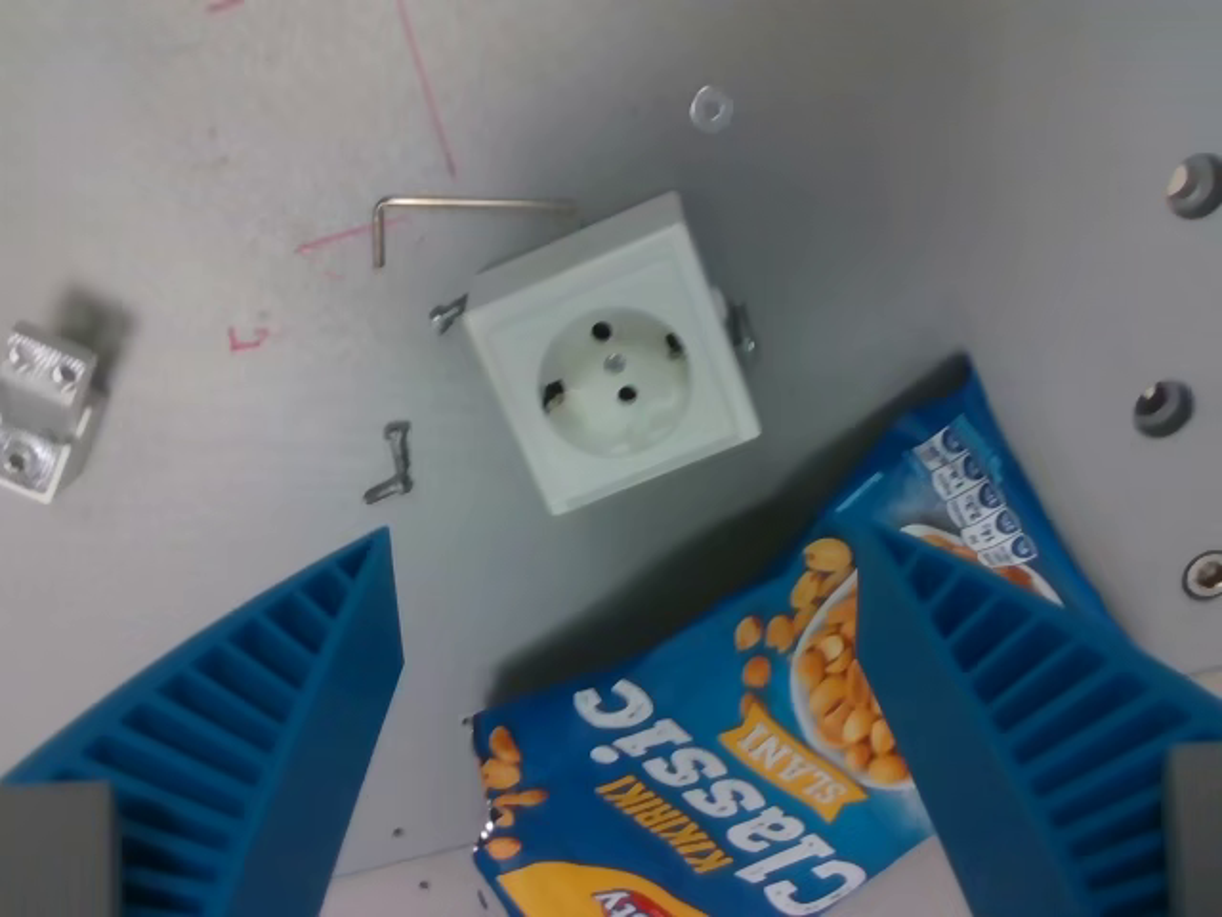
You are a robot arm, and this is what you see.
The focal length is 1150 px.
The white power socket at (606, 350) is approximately 6.3 cm in width.
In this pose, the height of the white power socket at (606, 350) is 5.2 cm.
